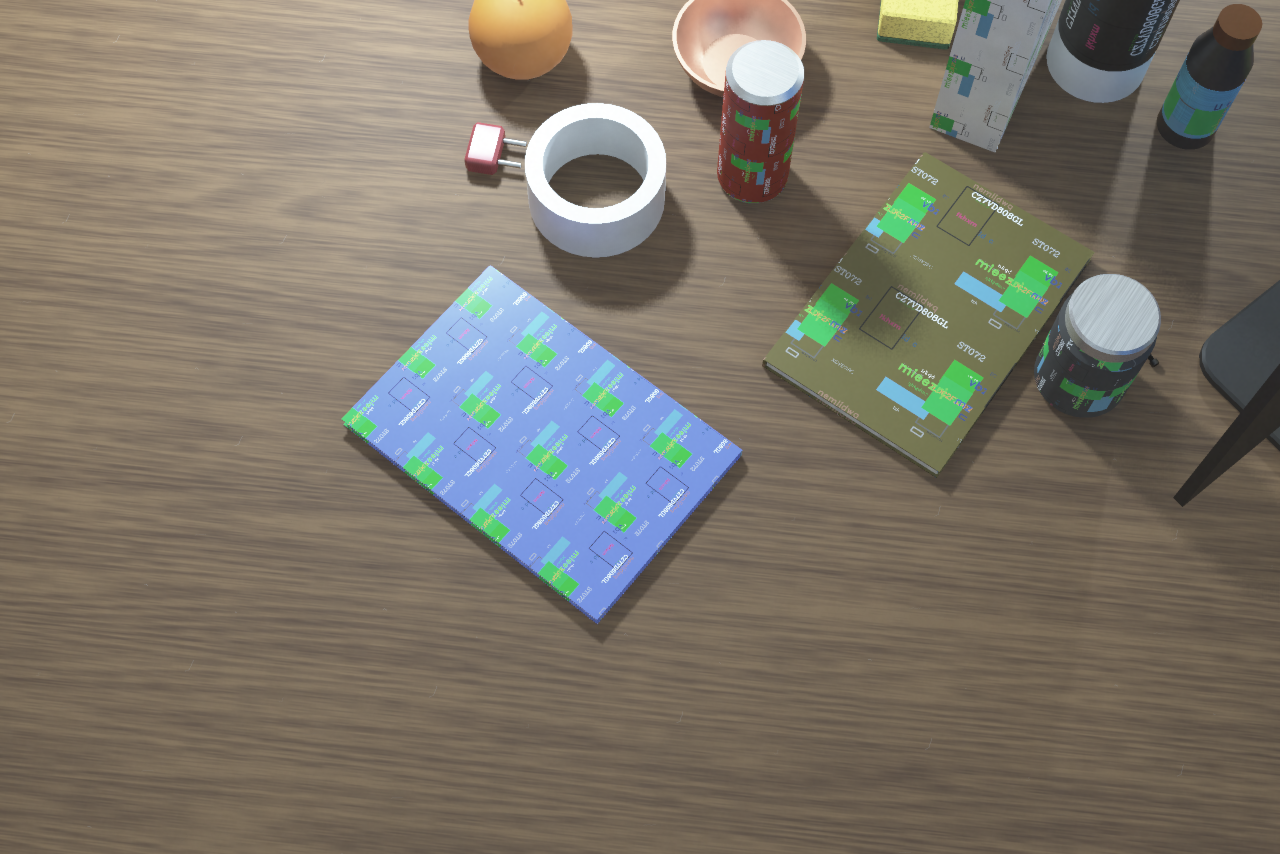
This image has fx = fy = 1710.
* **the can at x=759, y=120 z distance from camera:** 116.3 cm
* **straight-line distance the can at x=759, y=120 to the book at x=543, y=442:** 26.4 cm
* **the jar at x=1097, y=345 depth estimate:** 110.8 cm
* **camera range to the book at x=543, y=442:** 117.7 cm
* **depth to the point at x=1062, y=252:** 123.8 cm
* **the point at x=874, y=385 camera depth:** 119.5 cm
